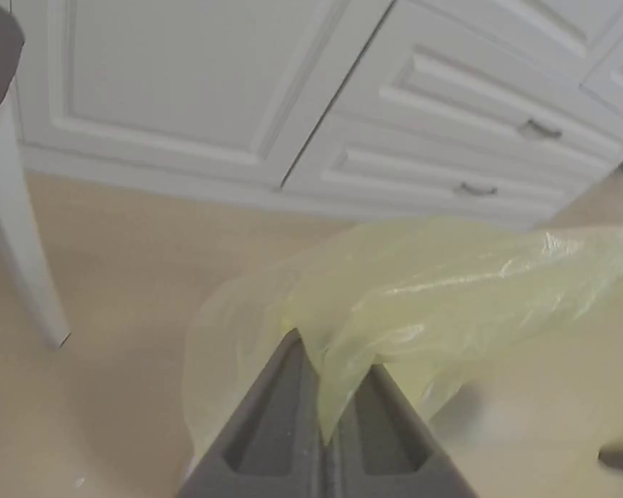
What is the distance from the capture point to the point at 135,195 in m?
0.591

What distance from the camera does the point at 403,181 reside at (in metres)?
0.660

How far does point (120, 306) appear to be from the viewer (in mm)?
505

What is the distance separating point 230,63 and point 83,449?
19.57 inches

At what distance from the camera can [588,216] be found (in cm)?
130.8

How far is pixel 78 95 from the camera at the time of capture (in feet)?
1.307

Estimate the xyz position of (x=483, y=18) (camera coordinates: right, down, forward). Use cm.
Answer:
(21.3, -27.0, 36.5)

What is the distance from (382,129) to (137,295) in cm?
43.3

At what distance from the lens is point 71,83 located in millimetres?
380

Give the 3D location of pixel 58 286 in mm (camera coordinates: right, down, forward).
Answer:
(-349, 69, 476)

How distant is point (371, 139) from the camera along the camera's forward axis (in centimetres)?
54.2

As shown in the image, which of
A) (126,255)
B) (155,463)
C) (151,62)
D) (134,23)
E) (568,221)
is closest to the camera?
(134,23)

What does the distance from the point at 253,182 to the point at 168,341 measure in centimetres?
28.1

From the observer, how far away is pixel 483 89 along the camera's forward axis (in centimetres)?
47.2

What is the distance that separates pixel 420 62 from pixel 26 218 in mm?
448

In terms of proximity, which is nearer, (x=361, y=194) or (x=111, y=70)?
(x=111, y=70)

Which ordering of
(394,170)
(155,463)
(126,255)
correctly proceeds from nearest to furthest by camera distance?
(155,463) → (126,255) → (394,170)

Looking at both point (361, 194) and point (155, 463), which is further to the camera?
point (361, 194)

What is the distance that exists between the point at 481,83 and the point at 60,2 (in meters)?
0.544

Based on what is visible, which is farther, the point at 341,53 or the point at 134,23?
the point at 341,53

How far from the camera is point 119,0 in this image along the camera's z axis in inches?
11.68

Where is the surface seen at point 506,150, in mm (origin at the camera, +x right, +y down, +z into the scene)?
(363, -167, 621)

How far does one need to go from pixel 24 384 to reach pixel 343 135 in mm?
545
